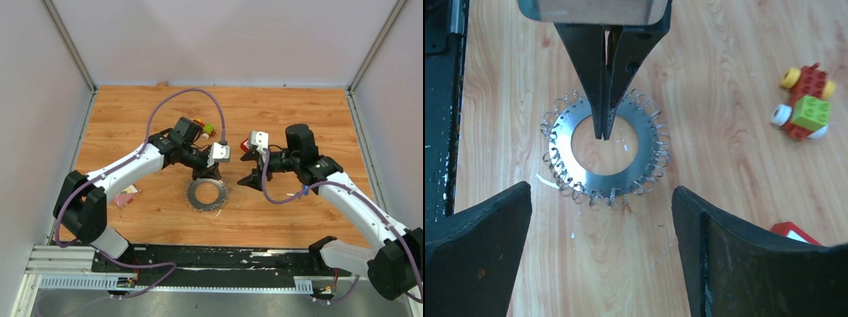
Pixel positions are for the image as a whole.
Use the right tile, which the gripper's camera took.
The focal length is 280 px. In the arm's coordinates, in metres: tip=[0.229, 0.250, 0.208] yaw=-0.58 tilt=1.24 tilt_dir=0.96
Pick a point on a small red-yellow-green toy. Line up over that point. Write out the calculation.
Small red-yellow-green toy: pixel (806, 106)
Where the gripper would land: (595, 230)
Error right in the picture ≈ 0.252 m
Error up in the picture ≈ 0.140 m
Picture right, in the arm's axes = (cos(yaw), sin(yaw)) = (cos(-0.58), sin(-0.58)) = (0.836, -0.548)
Picture up, in the arm's axes = (-sin(yaw), cos(yaw)) = (0.548, 0.836)
Move = error right × picture right + error up × picture up = 0.252 × (0.836, -0.548) + 0.140 × (0.548, 0.836) = (0.287, -0.021) m
Target = tip + move = (0.229, 0.250) + (0.287, -0.021) = (0.516, 0.229) m
Length of the move = √(0.287² + (-0.021)²) = 0.288 m
Lined up to begin with (within 0.02 m)? 0.288 ≥ 0.02, so no
